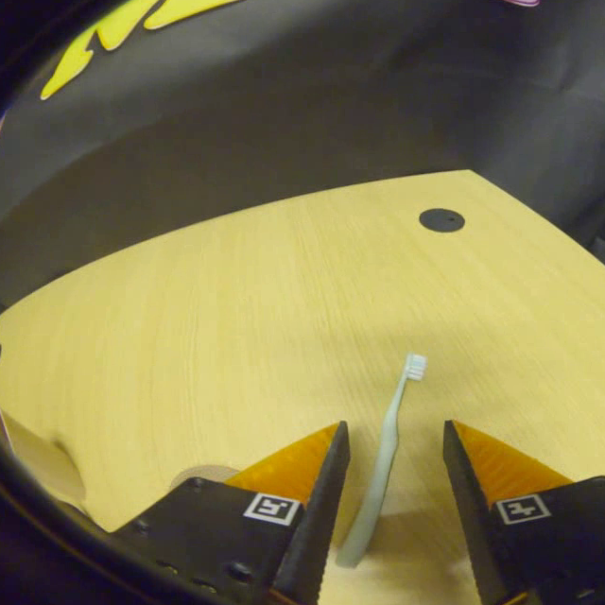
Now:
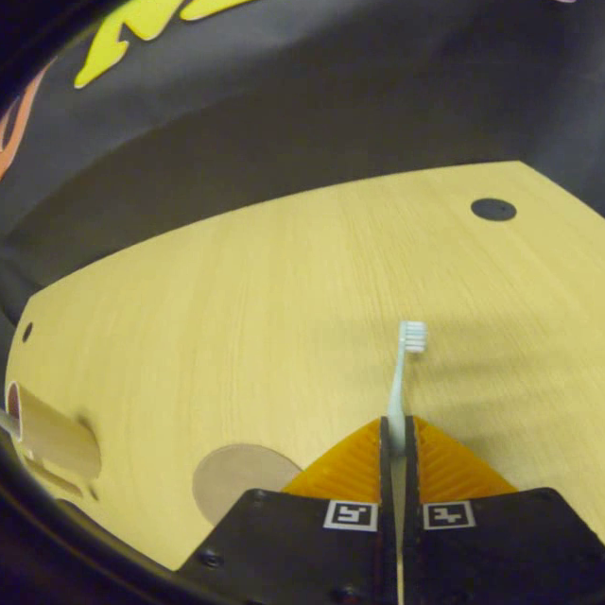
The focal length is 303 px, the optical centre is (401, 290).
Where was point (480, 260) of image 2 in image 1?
[428, 272]
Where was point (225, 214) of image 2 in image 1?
[176, 230]
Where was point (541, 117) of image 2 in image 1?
[490, 126]
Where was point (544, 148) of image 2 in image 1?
[493, 157]
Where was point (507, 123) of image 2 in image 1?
[456, 133]
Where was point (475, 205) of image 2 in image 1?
[424, 216]
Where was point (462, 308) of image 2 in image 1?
[412, 321]
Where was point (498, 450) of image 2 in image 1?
hidden
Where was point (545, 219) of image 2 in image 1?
[495, 228]
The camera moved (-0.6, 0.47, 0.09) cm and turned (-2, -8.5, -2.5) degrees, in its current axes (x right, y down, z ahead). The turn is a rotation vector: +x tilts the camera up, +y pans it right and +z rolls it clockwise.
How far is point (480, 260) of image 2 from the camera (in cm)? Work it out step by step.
Same point in image 1: (428, 272)
Lens distortion: small
Corrected for the turn = (428, 272) rotated by (2, 8.5, 2.5) degrees = (475, 263)
Shift in x = 475 - 480 = -5 px, too small to triangulate
Depth by eye ≈ 29.9 cm
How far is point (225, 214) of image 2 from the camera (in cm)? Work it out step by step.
Same point in image 1: (176, 230)
Lens distortion: too large to triangulate
Depth by eye ≈ 41.2 cm
